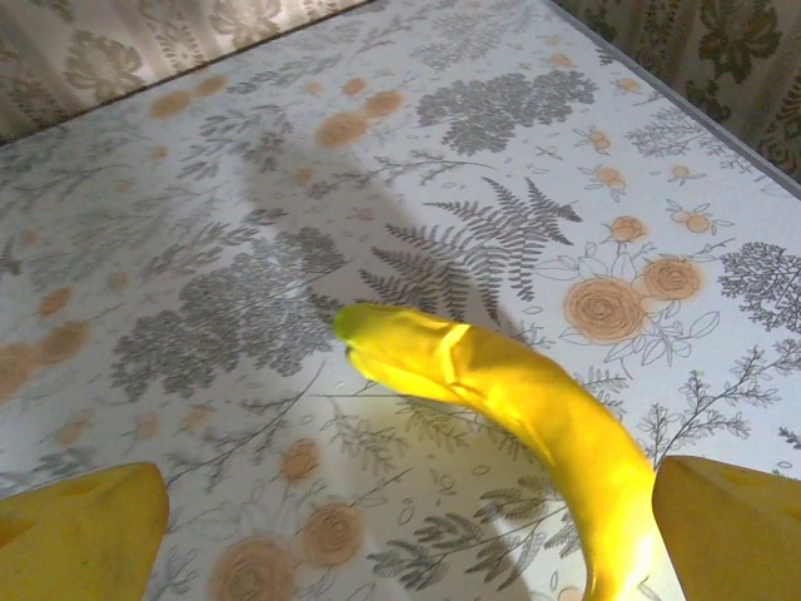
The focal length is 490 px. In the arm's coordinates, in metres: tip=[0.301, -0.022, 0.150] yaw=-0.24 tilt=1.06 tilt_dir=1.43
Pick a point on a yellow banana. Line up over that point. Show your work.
Yellow banana: at (527, 401)
Spot straight below the gripper: (469, 570)
Error right in the picture ≈ 0.031 m
Error up in the picture ≈ 0.047 m
Picture right, in the arm's axes = (cos(yaw), sin(yaw)) = (cos(-0.24), sin(-0.24)) = (0.971, -0.238)
Picture up, in the arm's axes = (-sin(yaw), cos(yaw)) = (0.238, 0.971)
Move = error right × picture right + error up × picture up = 0.031 × (0.971, -0.238) + 0.047 × (0.238, 0.971) = (0.041, 0.038) m
New position = tip + move = (0.301, -0.022) + (0.041, 0.038) = (0.342, 0.016) m
Distance to move = √(0.041² + 0.038²) = 0.056 m
Lined up to begin with (within 0.02 m)? 0.056 ≥ 0.02, so no
